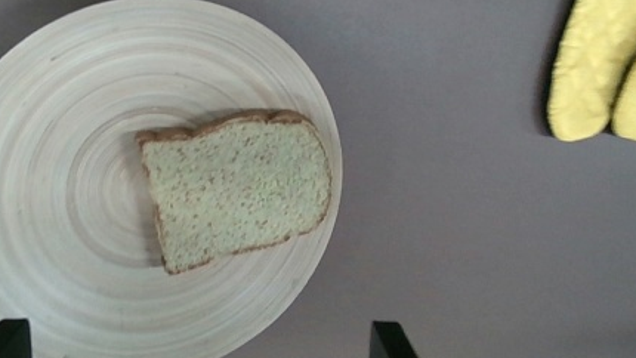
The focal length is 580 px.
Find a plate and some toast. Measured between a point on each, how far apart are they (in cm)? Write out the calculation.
Plate: pixel (40, 206), depth ~ 41.8 cm
Toast: pixel (235, 188), depth ~ 44.6 cm
Gap across the image ~ 14.3 cm
Depth gap = 44.6 - 41.8 = 2.8 cm
Total distance = sqrt(gap across the image**2 + depth gap**2) = sqrt(14.3**2 + 2.8**2) = 14.6 cm
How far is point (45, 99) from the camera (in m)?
0.39
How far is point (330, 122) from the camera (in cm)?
45.4
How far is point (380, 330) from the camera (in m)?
0.14
